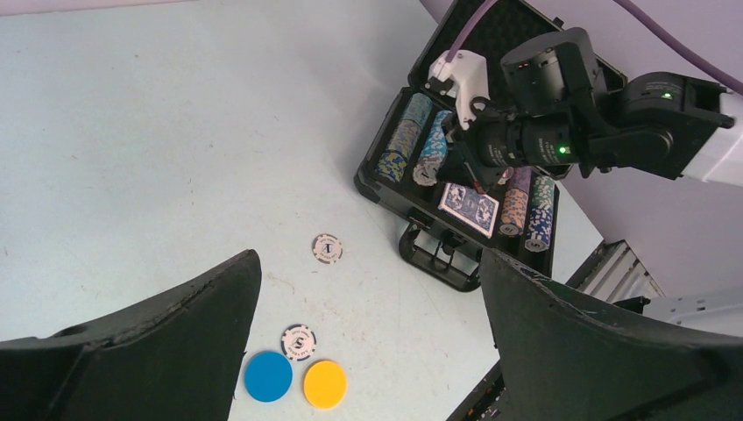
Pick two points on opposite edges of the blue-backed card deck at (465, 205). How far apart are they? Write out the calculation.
True size ≈ 9.1 cm
Opposite edges: (442, 193), (495, 220)
Size in pixels = √((495 − 442)² + (220 − 193)²) = 59 px
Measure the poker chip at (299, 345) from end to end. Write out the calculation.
True size ≈ 3.9 cm
Opposite edges: (299, 324), (299, 360)
Size in pixels = 360 − 324 = 36 px
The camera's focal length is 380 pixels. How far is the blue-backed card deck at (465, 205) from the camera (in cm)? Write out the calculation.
Depth = focal length × true size / size in pixels = 380 × 9.1 / 59 = 58.6 cm
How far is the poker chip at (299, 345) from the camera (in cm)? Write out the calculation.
Depth = focal length × true size / size in pixels = 380 × 3.9 / 36 = 41.2 cm
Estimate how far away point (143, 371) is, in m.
0.073
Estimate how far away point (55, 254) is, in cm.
37.2
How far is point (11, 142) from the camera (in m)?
0.397
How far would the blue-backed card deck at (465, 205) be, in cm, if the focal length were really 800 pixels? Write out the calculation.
Depth = focal length × true size / size in pixels = 800 × 9.1 / 59 = 123.4 cm
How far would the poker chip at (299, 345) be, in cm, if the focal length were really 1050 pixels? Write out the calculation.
Depth = focal length × true size / size in pixels = 1050 × 3.9 / 36 = 113.8 cm
